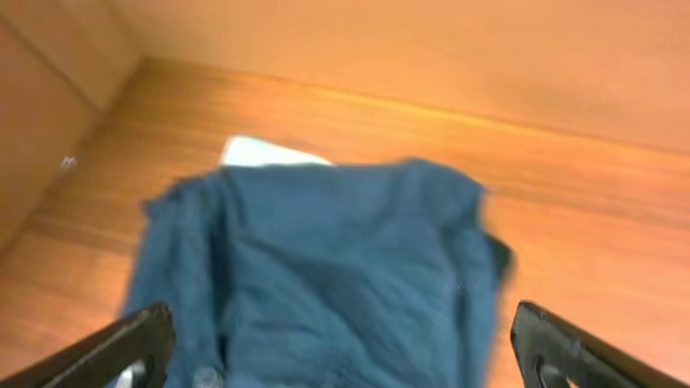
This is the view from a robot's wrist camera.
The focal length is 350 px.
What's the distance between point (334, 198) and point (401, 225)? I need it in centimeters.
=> 6.2 centimetres.
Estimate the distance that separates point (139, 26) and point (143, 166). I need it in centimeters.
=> 18.8 centimetres.
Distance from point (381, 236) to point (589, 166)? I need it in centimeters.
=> 28.1 centimetres.
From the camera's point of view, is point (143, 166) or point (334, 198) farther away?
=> Point (143, 166).
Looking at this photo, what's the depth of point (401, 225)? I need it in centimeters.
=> 28.1 centimetres.
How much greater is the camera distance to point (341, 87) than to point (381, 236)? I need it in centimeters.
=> 17.1 centimetres.
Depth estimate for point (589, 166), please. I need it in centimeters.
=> 39.7 centimetres.
